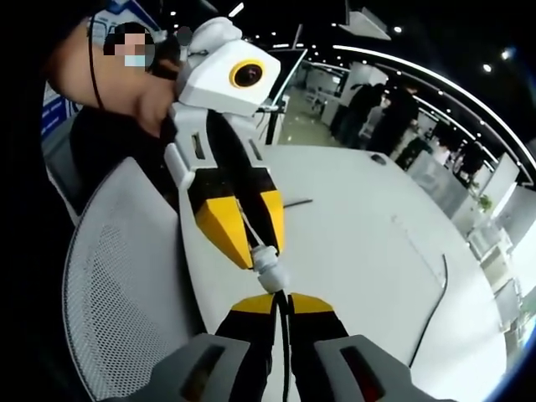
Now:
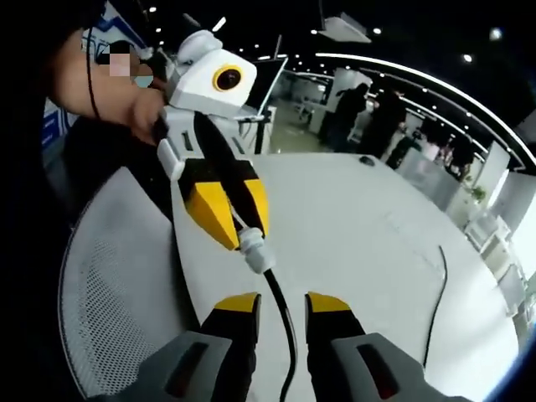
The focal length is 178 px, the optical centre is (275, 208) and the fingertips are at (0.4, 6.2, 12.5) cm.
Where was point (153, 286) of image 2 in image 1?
[158, 281]
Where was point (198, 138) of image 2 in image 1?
[211, 142]
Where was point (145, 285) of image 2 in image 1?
[149, 280]
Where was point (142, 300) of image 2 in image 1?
[147, 296]
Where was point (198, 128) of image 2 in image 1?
[211, 130]
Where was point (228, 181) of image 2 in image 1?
[242, 192]
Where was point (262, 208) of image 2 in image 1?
[278, 223]
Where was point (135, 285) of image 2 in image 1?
[139, 280]
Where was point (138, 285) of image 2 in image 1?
[143, 280]
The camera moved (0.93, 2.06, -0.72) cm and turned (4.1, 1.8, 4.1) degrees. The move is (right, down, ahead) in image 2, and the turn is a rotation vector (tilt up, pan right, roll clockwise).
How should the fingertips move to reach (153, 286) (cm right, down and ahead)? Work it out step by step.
Match in image 1: (158, 281)
Lens distortion: large, but it mostly cancels out here
With the camera's turn undone = (158, 281) rotated by (-4.1, -1.8, -4.1) degrees = (152, 307)
Parallax in y = 307 - 286 = 21 px
Pixels from centre = 307 - 208 = 99 px
Depth = (focal length * move down - pixels from centre * move ahead) / parallax = (178 * 2.06 - 99 * (-0.72)) / 21 = (366.68 - (-71.28)) / 21 = 437.96 / 21 = 20.9 cm
Right of the camera ~ -18.9 cm
Down from the camera ~ 12.2 cm
From the fingertips = (right, down, depth) - fingertips = (-18.9, 12.2, 20.9) - (0.4, 6.2, 12.5) = (-19.3, 6.0, 8.4) cm
Between the fingers? no
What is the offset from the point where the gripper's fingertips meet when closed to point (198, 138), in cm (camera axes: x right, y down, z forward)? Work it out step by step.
Match in image 1: (211, 142)
Lens distortion: too large to triangulate
Depth ~ 13.8 cm
Right of the camera ~ -6.7 cm
Down from the camera ~ -6.2 cm
From the fingertips = (right, down, depth) - fingertips = (-6.7, -6.2, 13.8) - (0.4, 6.2, 12.5) = (-7.1, -12.4, 1.3) cm
Between the fingers? no
